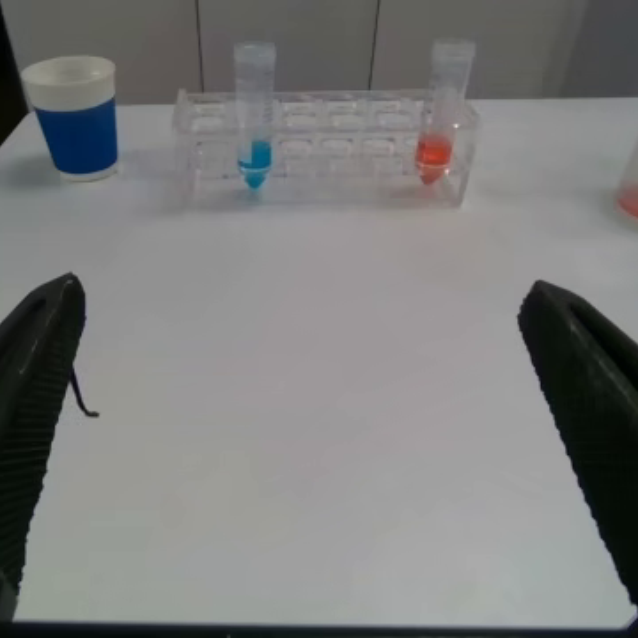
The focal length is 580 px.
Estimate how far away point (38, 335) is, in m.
0.096
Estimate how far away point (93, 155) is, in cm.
50.8
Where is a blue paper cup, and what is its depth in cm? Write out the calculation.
Location: (68, 114)
Endpoints: (67, 57), (72, 179)
Apparent size = sqrt((72 - 67)^2 + (179 - 57)^2) = 122 px
Physical size: about 10.7 cm
Depth = focal length * physical size / apparent size = 580 * 10.7 / 122 = 50.9 cm
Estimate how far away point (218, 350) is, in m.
0.354
